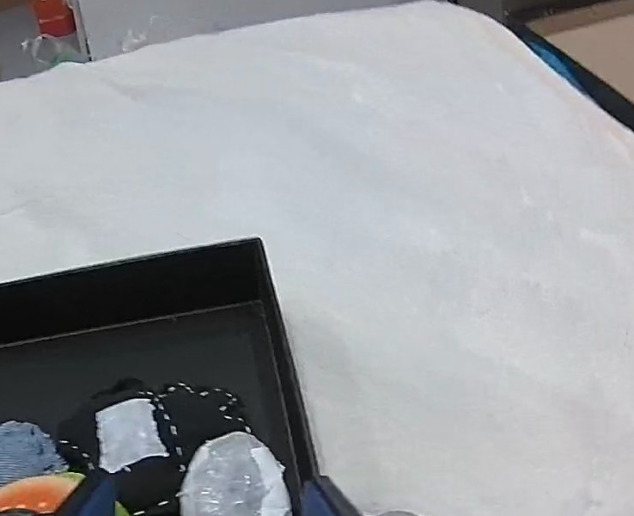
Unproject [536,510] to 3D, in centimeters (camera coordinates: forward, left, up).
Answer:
(19.5, -7.6, -8.1)

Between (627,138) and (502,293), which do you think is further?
(627,138)

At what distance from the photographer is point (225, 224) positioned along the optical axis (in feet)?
1.071

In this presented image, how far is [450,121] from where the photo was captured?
15.39 inches

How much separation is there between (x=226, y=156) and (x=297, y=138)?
0.045m

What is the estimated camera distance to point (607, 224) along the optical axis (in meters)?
0.309

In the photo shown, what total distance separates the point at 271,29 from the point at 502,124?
0.781 ft

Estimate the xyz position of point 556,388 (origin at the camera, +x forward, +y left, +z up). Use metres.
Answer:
(0.234, -0.094, -0.047)

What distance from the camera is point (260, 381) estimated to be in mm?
239

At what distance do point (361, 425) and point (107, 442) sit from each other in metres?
0.090

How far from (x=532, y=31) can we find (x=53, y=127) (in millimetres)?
388

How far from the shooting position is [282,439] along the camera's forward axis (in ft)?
0.717

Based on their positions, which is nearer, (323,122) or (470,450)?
(470,450)

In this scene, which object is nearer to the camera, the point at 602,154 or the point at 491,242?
the point at 491,242

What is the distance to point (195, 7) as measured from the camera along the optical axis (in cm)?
135.7

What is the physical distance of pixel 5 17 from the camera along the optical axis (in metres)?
2.050

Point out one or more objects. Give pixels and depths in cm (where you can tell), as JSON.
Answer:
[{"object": "burger toy", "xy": [38, 506]}, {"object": "black pouch", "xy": [158, 445], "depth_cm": 19.9}, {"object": "cloth", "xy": [363, 224], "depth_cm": 31.8}]

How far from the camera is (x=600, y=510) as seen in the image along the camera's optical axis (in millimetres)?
193
